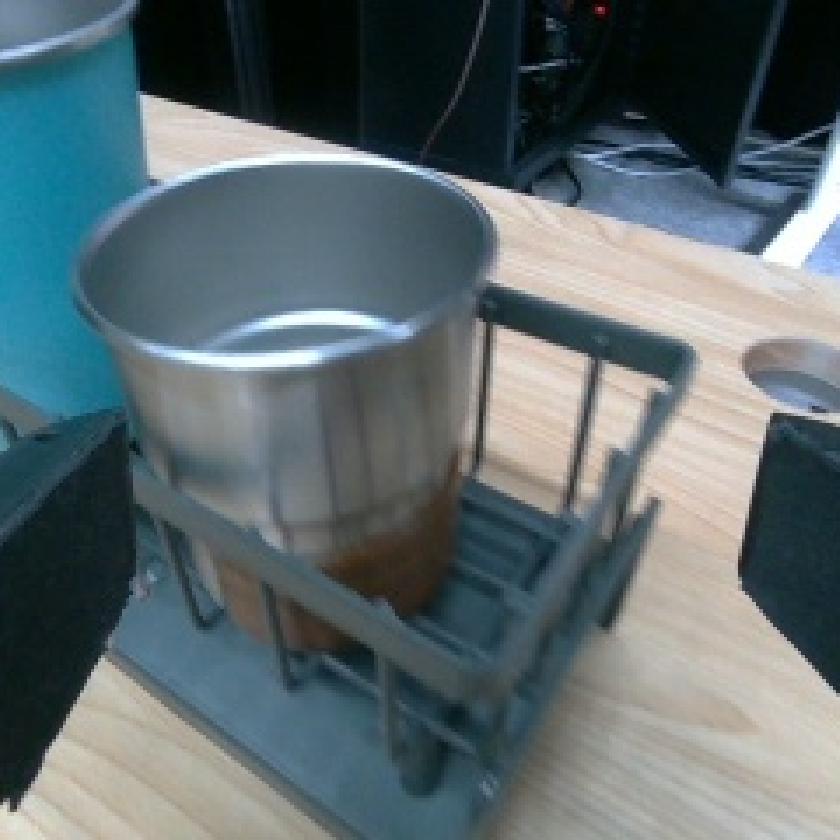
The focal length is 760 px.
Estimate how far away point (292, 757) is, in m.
0.183
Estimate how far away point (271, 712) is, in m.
0.191
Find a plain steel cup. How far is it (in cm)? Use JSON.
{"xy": [285, 278], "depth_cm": 18.9}
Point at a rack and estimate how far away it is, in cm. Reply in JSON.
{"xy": [334, 708], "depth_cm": 18.8}
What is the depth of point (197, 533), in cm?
13.3
